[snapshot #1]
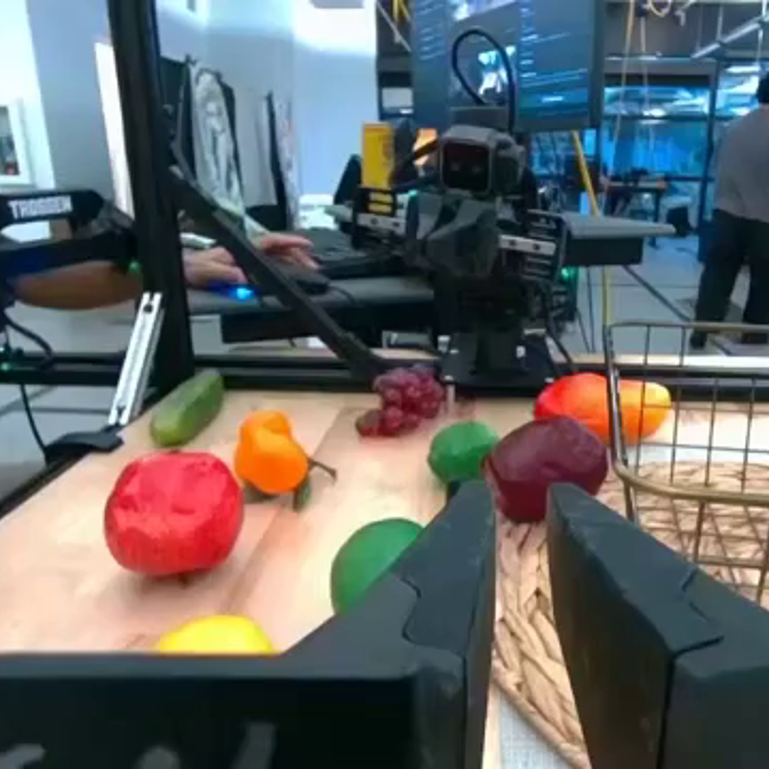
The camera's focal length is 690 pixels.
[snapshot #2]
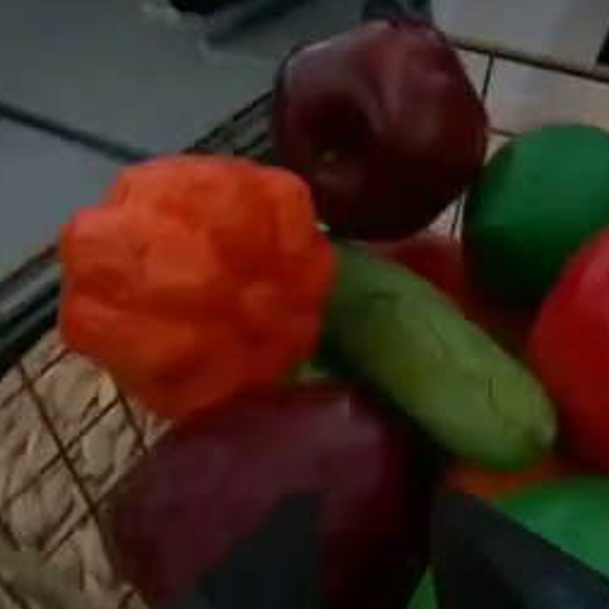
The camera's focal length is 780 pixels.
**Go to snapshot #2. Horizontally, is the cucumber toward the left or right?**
right

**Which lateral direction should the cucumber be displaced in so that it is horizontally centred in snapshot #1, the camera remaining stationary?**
right

